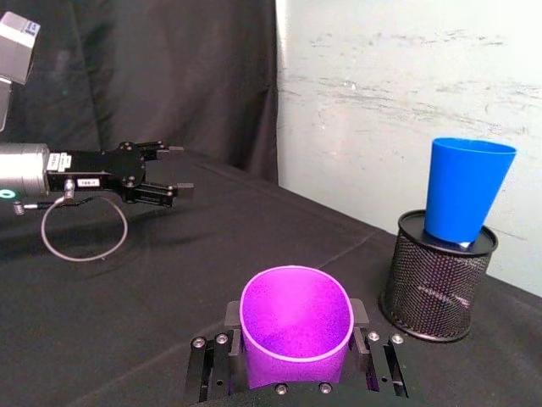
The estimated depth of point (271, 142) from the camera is 1019 millimetres.
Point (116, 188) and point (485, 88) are 628 millimetres apart.
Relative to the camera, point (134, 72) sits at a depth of 777 millimetres.
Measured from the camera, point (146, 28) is 763 millimetres away.
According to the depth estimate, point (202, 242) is 463 millimetres from the camera.
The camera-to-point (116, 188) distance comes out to 374 millimetres.
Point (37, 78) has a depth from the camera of 668 millimetres.
